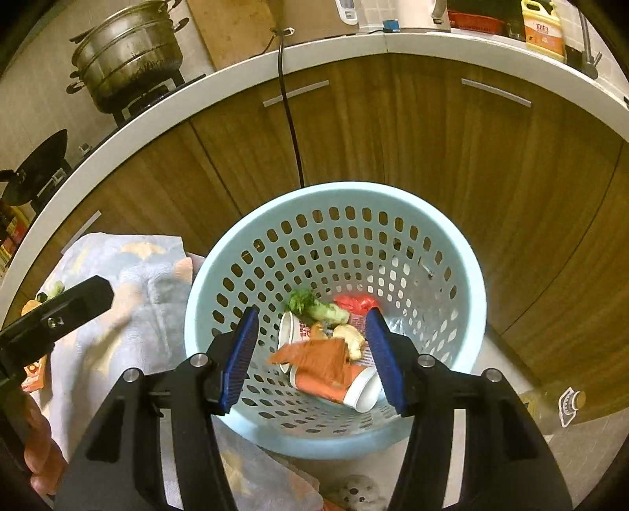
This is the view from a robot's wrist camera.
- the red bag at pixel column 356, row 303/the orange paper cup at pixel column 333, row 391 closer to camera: The orange paper cup.
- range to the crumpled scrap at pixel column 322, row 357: 27.9 centimetres.
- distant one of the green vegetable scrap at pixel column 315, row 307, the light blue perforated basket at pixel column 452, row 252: The green vegetable scrap.
